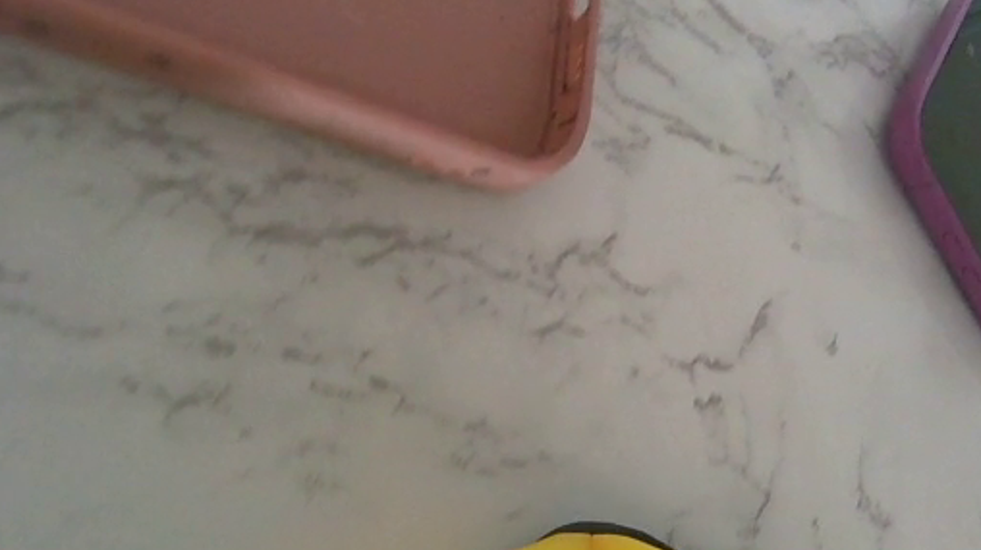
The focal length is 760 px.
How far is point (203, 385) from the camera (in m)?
0.084
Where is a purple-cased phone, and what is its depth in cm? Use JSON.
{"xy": [904, 130], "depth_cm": 17.2}
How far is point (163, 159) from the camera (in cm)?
8.4
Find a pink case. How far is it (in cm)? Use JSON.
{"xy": [402, 20], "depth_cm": 10.2}
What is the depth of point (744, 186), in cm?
14.5
